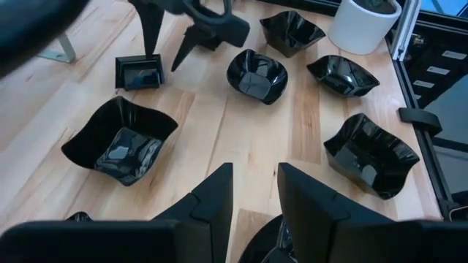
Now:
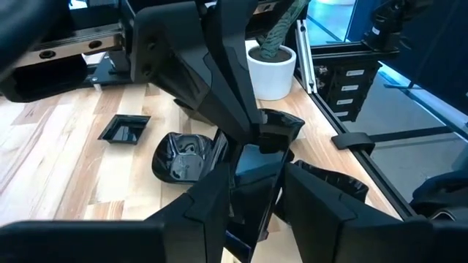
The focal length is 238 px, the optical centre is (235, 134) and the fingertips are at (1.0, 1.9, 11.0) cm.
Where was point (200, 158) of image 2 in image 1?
[268, 80]
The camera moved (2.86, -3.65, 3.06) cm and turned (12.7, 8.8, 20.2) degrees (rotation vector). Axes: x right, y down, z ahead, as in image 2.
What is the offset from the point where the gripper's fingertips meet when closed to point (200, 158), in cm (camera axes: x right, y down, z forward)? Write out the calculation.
Match in image 1: (268, 80)
Lens distortion: small
Without the rotation = (268, 80) rotated by (-12.7, -8.8, -20.2) degrees = (221, 131)
Shift in y = 131 - 158 = -27 px
Pixels from centre = 131 - 134 = -3 px
Depth = (focal length * move down - pixels from centre * move ahead) / shift = (238 * (-3.65) - (-3) * 3.06) / (-27) = (-868.7 - (-9.18)) / (-27) = -859.52 / (-27) = 31.8 cm
Right of the camera = (x - centre x) * depth / focal length = (200 - 235) * 31.8 / 238 = -4.7 cm
Down from the camera = (y - centre y) * depth / focal length = (158 - 134) * 31.8 / 238 = 3.2 cm
From the fingertips = (right, down, depth) - fingertips = (-4.7, 3.2, 31.8) - (1.0, 1.9, 11.0) = (-5.7, 1.3, 20.8) cm
Between the fingers? no
